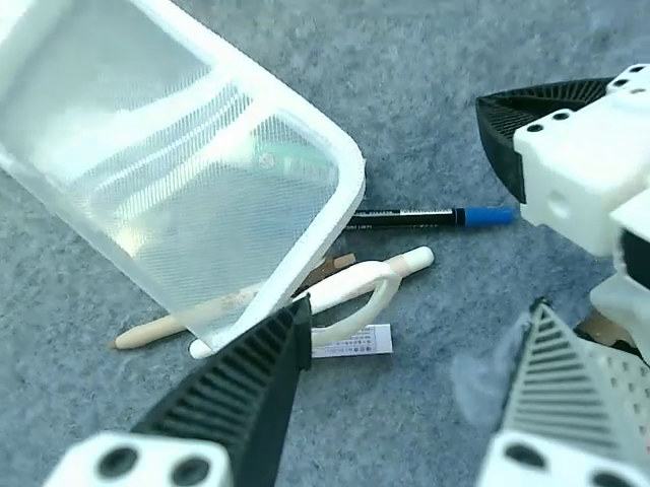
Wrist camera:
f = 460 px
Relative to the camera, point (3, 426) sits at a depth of twenty-six centimetres.
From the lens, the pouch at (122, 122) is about twenty-six centimetres away.
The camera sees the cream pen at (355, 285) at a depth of twenty-four centimetres.
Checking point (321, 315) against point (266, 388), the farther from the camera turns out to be point (321, 315).
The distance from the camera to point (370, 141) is twenty-five centimetres.
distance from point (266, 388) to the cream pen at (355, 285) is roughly fifteen centimetres
